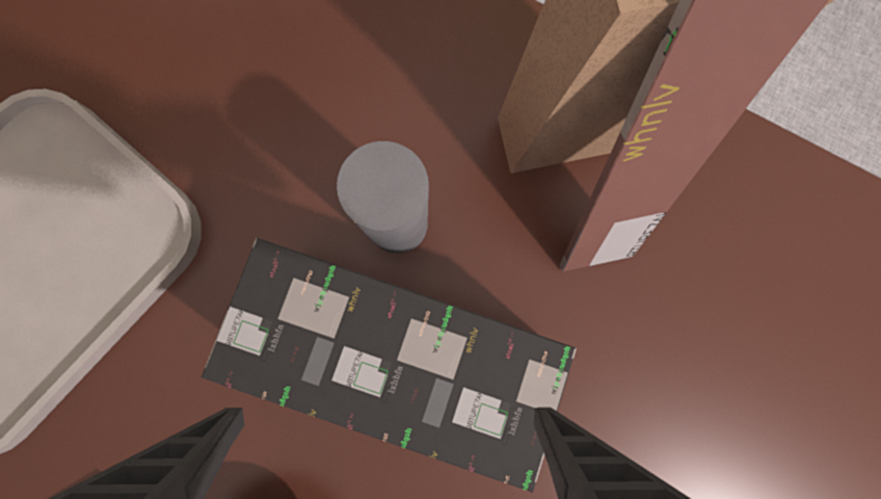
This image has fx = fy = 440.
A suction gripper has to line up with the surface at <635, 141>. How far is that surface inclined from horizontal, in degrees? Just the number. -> 69
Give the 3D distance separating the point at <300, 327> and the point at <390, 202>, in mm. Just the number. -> 67
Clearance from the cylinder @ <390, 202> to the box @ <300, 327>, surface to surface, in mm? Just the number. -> 17
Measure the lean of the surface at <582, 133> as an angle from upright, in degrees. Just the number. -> 0
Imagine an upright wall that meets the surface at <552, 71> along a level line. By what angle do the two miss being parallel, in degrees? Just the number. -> 0
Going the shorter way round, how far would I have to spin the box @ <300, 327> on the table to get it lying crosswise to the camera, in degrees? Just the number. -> 19
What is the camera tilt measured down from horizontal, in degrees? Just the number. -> 84
